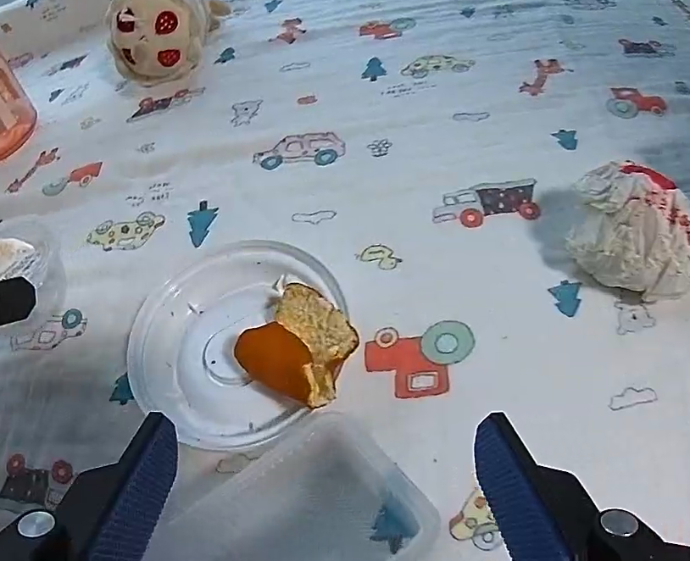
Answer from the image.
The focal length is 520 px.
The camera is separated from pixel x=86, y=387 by 22.3 cm.
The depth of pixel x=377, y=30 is 38.1 cm.
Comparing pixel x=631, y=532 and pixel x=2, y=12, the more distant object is pixel x=2, y=12.
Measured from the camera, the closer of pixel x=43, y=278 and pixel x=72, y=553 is pixel x=72, y=553.
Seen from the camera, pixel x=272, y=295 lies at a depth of 23.6 cm.
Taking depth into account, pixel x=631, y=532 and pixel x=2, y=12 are 69.6 cm apart.
